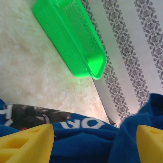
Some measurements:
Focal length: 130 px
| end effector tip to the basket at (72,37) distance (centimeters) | 38.8 |
